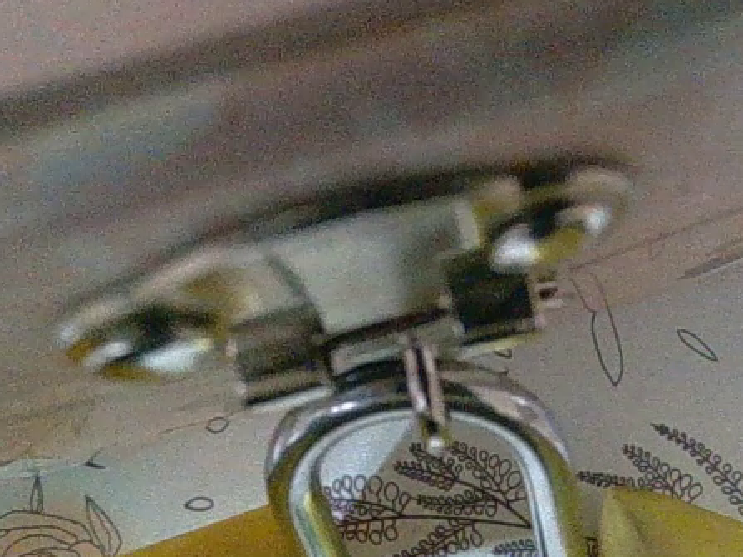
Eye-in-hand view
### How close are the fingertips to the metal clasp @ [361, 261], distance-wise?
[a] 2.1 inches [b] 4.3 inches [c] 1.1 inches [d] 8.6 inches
[a]

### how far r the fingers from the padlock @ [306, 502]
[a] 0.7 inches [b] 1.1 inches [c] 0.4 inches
[b]

